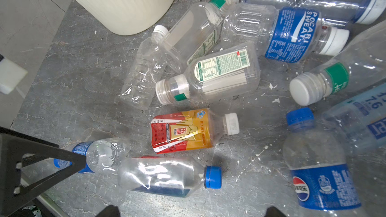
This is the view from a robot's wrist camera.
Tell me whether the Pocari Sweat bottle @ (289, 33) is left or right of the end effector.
Right.
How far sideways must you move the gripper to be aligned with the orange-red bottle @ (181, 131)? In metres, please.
Left 0.013 m.
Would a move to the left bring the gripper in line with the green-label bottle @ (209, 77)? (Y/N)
N.
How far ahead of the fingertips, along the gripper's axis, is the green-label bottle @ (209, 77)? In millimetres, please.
161 mm.
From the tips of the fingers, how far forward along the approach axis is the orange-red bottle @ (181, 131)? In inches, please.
5.1 in.
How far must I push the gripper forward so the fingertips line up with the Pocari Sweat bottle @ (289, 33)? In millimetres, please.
165 mm.
